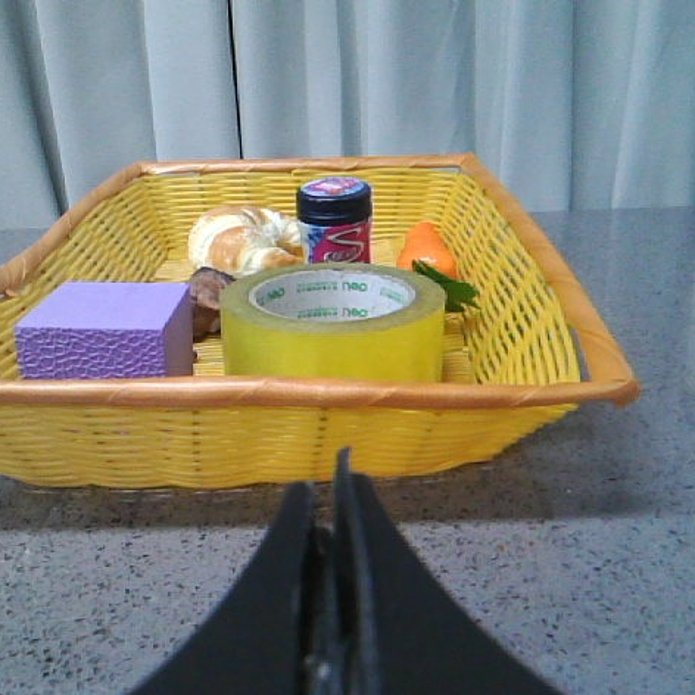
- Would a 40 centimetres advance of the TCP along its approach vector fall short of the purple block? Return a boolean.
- False
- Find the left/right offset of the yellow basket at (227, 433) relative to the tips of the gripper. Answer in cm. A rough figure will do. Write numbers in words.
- Four centimetres left
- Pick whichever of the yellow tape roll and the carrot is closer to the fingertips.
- The yellow tape roll
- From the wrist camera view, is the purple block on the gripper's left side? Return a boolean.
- True
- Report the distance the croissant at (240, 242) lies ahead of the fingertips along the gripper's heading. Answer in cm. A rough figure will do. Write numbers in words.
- Thirty-eight centimetres
